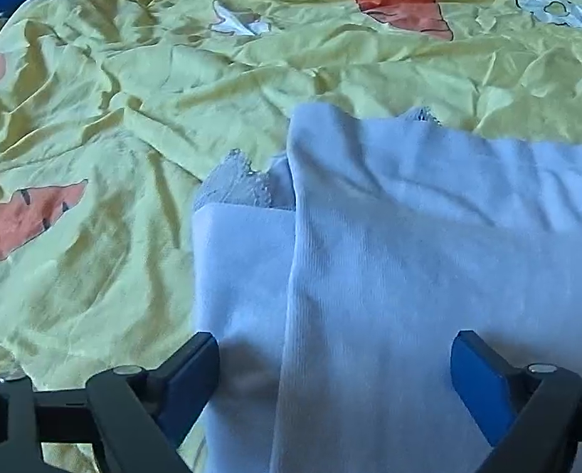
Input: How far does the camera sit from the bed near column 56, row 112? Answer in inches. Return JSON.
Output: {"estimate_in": 12}
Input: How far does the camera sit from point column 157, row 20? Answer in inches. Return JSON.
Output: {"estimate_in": 18}
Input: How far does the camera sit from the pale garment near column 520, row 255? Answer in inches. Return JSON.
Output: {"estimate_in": 8}
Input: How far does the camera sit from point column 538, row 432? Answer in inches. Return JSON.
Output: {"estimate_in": 3}
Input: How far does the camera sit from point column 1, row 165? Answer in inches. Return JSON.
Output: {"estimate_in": 11}
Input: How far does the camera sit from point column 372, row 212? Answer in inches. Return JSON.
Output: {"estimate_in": 8}
